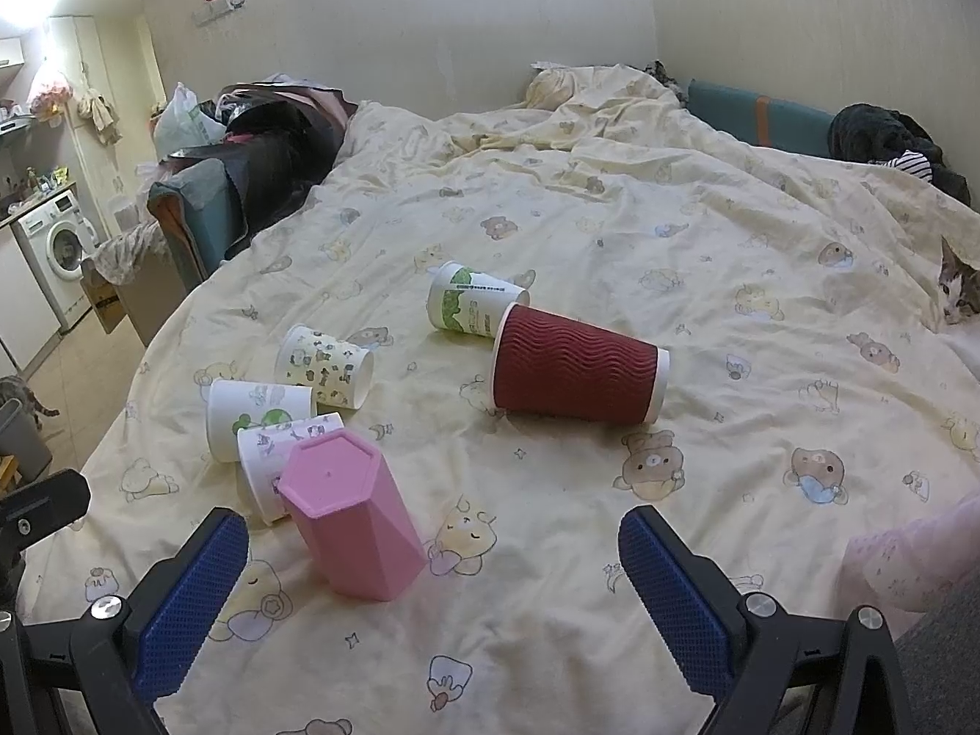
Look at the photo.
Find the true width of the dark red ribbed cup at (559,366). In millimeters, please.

70 millimeters.

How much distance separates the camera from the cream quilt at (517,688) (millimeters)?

190 millimeters.

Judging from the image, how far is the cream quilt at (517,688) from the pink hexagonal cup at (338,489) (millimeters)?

138 millimeters.

